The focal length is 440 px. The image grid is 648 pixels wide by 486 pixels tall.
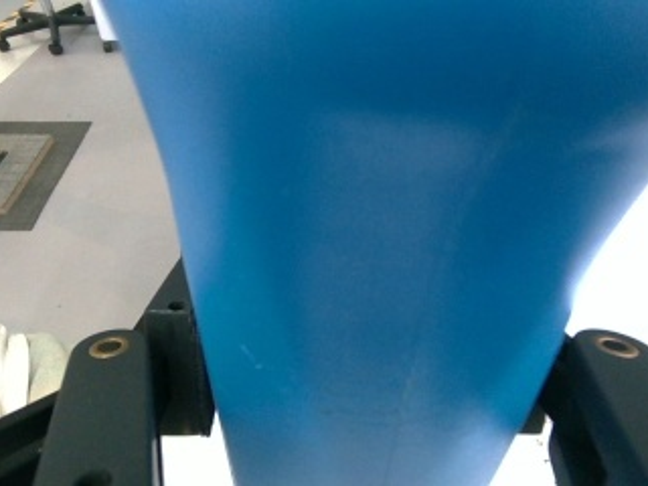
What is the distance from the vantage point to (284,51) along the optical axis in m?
0.038

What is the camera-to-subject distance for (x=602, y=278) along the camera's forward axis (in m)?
0.353

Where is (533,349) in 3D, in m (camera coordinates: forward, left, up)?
(0.064, -0.029, -0.015)

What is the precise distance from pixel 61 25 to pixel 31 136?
980mm

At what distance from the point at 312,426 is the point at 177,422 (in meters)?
0.028

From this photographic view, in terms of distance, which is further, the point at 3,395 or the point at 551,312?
the point at 3,395

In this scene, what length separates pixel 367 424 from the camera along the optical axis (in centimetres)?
6.8

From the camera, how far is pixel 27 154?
1.387 meters

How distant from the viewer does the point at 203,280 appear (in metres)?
0.060

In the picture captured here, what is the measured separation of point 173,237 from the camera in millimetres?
1185

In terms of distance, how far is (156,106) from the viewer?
47 millimetres

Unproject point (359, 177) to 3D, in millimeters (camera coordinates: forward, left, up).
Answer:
(44, -3, 7)

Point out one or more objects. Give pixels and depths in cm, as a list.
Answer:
- blue bottle [393,221]: 4.7 cm

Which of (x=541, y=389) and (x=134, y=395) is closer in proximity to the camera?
(x=134, y=395)

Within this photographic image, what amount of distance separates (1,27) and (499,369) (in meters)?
2.908

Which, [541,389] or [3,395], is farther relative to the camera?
[3,395]

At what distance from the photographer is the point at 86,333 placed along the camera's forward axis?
95.4 centimetres

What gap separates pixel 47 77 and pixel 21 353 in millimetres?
1881
